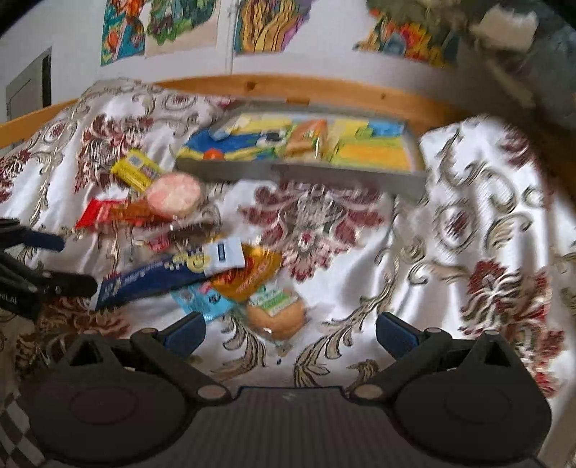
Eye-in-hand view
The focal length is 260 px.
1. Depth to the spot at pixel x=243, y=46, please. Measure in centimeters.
50.1
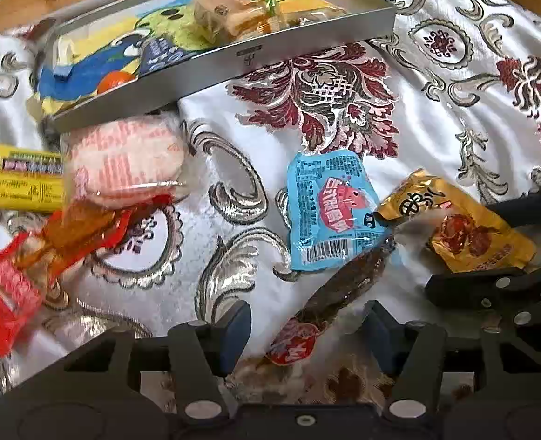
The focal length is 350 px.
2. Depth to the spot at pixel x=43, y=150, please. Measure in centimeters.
22.6
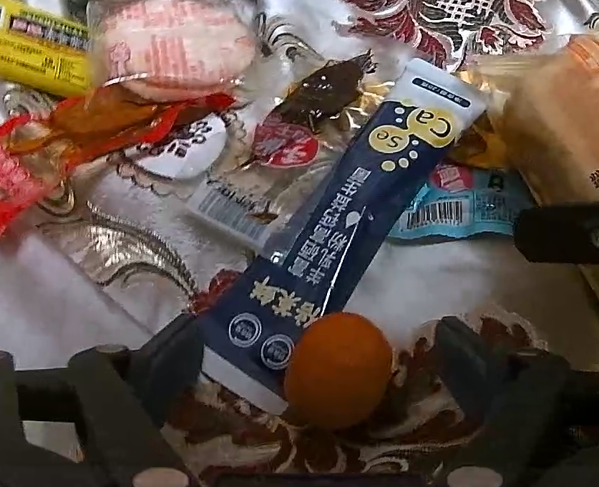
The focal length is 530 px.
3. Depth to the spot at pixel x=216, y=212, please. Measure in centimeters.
19.5
